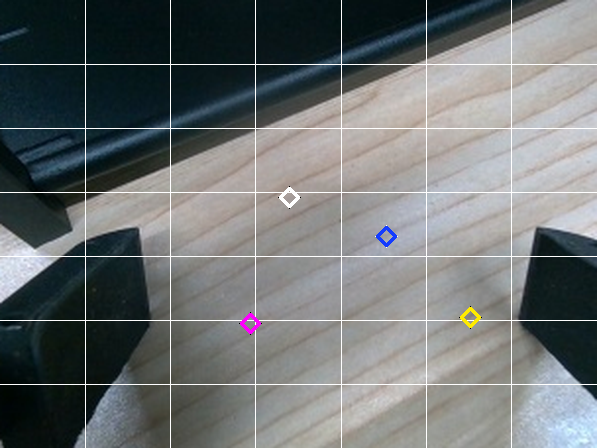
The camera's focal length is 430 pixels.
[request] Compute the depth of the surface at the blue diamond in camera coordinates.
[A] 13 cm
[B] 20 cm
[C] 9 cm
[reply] [A] 13 cm
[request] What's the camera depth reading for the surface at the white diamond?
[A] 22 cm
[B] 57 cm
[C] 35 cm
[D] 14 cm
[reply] [D] 14 cm
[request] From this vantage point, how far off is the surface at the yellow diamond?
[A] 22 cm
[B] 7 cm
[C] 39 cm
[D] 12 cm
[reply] [D] 12 cm
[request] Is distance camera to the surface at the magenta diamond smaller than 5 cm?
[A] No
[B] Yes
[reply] [A] No
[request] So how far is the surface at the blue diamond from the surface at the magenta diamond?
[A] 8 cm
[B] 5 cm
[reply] [B] 5 cm
